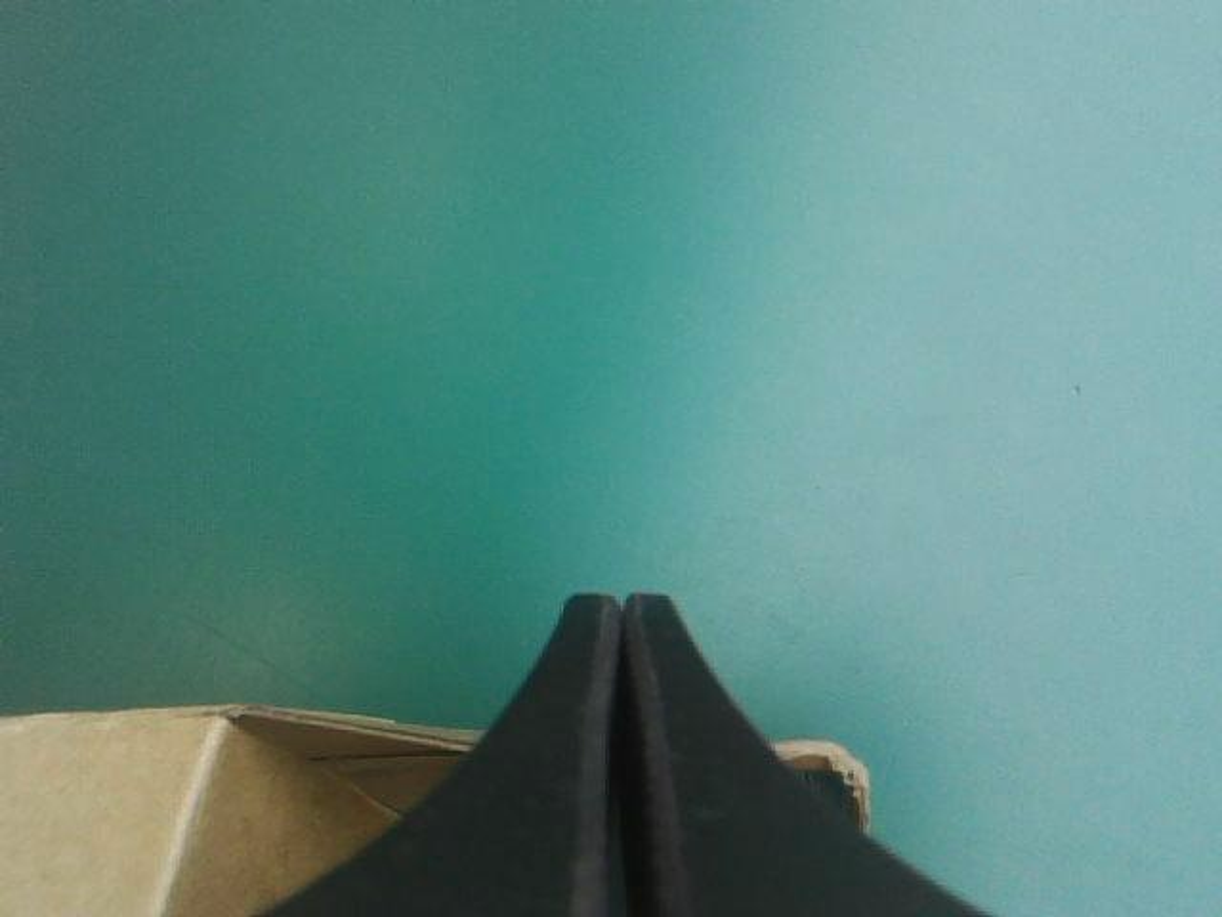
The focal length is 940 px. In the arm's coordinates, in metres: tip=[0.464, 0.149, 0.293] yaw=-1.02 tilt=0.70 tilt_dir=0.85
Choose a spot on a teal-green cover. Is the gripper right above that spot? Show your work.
Teal-green cover: pixel (575, 287)
Spot straight below the gripper: (756, 695)
Gap right in the picture ≈ -0.067 m
Gap up in the picture ≈ 0.154 m
Picture right, in the arm's axes = (cos(yaw), sin(yaw)) = (cos(-1.02), sin(-1.02)) = (0.523, -0.852)
Picture up, in the arm's axes = (-sin(yaw), cos(yaw)) = (0.852, 0.523)
Move = gap right · picture right + gap up · picture up = -0.067 · (0.523, -0.852) + 0.154 · (0.852, 0.523) = (0.096, 0.138) m
Target = tip + move = (0.464, 0.149) + (0.096, 0.138) = (0.560, 0.287) m
Length of the move = √(0.096² + 0.138²) = 0.168 m
Lined up (within 0.02 m)? 0.168 ≥ 0.02, so no
